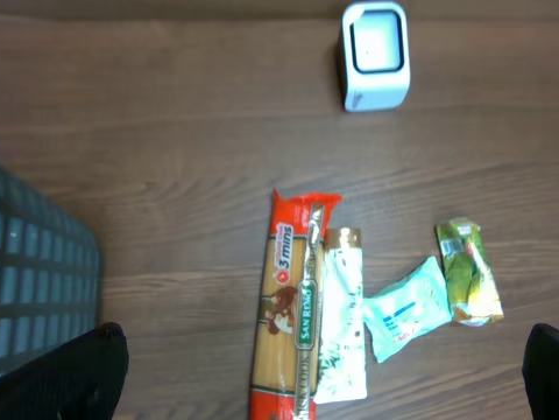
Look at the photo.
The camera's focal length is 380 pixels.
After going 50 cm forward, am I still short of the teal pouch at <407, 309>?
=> No.
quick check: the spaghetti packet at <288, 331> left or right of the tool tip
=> Pretty sure it's left.
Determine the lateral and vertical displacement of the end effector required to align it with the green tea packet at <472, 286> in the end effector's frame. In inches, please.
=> Go 7.6 in to the right and 8.8 in down.
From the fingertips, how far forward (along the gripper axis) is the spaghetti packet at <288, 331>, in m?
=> Around 0.266 m forward.
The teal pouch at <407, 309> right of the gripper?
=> Yes.
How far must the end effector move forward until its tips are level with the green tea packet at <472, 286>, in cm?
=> The green tea packet at <472, 286>: 31.7 cm.
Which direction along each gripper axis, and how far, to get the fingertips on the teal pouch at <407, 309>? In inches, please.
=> In the gripper's frame, the offset from the fingertips to the teal pouch at <407, 309> is 4.4 in to the right, 9.9 in down and 12.1 in forward.
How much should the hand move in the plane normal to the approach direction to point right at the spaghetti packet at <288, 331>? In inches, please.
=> In gripper coordinates, pointing the fingers straight at the spaghetti packet at <288, 331> calls for a shift of 1.4 in to the left and 9.9 in down.
